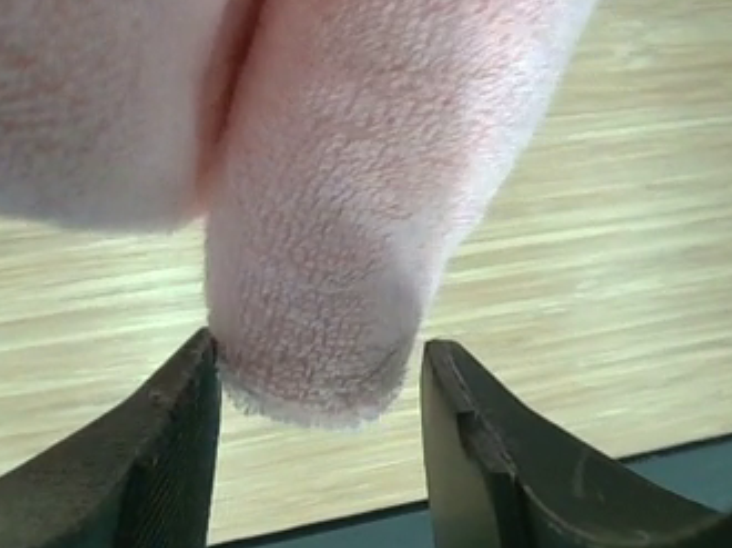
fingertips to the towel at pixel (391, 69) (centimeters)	5.0
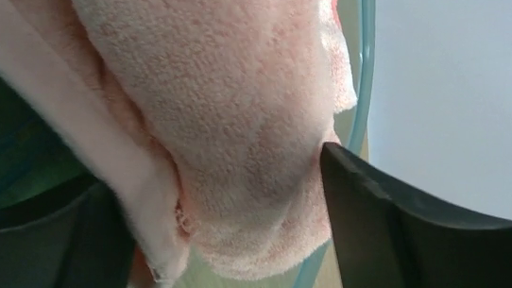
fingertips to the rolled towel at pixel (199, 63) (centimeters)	5.9
